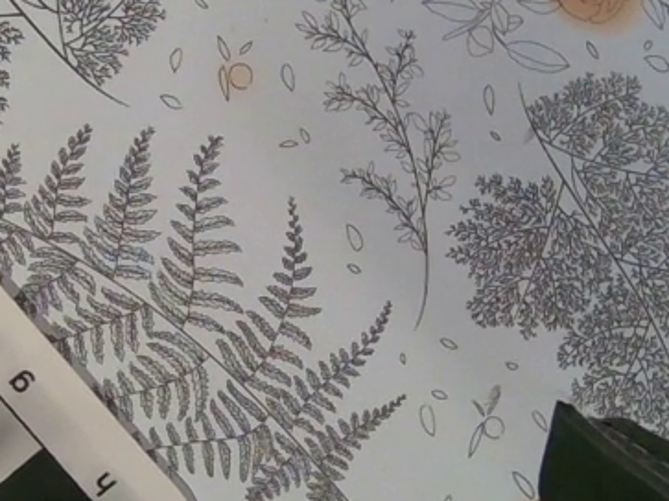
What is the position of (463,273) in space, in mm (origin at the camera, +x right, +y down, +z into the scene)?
(37, 7, 252)

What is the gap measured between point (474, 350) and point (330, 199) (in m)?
0.064

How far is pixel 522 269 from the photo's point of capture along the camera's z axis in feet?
0.845

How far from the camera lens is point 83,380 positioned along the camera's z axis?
0.220 meters

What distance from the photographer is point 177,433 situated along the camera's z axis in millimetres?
229

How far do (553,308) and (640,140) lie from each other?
0.195ft

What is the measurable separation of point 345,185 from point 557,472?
0.142 metres

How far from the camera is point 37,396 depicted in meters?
0.216

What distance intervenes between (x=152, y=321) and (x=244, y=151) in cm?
5.6

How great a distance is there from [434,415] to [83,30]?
15.4cm

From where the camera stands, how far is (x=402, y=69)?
243 mm

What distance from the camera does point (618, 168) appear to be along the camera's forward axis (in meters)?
0.265

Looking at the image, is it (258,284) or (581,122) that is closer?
(258,284)

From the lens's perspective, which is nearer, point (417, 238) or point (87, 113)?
point (87, 113)

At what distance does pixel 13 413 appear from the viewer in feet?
0.703

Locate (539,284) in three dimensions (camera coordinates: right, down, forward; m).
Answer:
(0.061, 0.010, 0.259)

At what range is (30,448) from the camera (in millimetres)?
216

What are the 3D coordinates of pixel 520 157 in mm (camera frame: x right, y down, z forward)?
(55, -29, 255)

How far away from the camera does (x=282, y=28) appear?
23.1 centimetres

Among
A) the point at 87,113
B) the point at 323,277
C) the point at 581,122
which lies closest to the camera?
the point at 87,113

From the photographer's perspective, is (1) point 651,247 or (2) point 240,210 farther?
(1) point 651,247

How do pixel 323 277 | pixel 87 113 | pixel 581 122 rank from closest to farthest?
pixel 87 113
pixel 323 277
pixel 581 122
